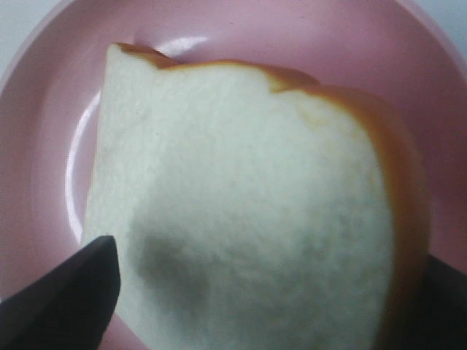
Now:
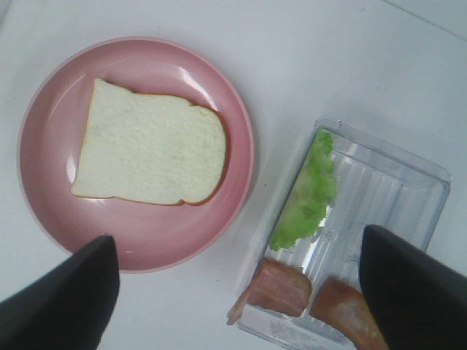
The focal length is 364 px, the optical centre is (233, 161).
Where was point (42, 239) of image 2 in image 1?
hidden
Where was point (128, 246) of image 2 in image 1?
out of view
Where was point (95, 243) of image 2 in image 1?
on the gripper
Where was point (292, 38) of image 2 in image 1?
out of view
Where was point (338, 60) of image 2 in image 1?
out of view
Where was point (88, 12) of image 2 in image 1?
out of view
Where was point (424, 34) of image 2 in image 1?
out of view
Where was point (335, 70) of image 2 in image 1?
out of view
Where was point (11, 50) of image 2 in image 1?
out of view
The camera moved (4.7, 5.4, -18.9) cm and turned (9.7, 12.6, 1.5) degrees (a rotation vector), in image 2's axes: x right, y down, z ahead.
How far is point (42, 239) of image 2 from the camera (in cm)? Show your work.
Same point in image 1: hidden, so can't triangulate
Depth ≈ 34.2 cm
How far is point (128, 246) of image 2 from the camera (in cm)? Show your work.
Same point in image 1: out of view, so can't triangulate
Depth ≈ 33.9 cm
